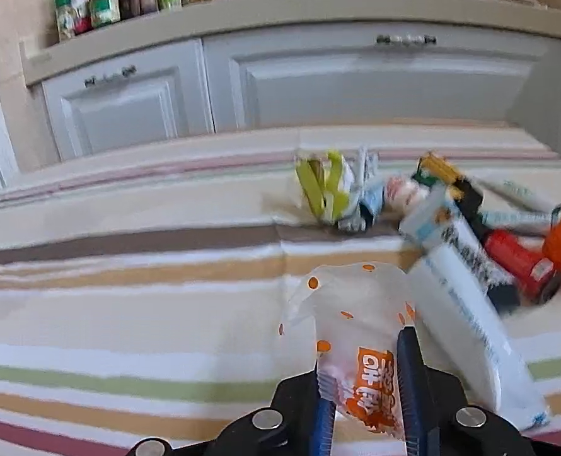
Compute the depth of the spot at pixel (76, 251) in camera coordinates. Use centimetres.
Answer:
Maybe 29.7 cm.
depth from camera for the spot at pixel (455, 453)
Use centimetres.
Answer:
Maybe 6.3 cm.
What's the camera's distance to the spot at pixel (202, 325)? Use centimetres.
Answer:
I'd say 21.1 cm.
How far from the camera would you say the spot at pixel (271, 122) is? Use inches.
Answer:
About 30.7 in.
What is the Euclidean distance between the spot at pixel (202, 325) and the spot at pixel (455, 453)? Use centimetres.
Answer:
Around 16.8 cm.
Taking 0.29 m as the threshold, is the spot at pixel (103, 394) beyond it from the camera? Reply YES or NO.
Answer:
NO
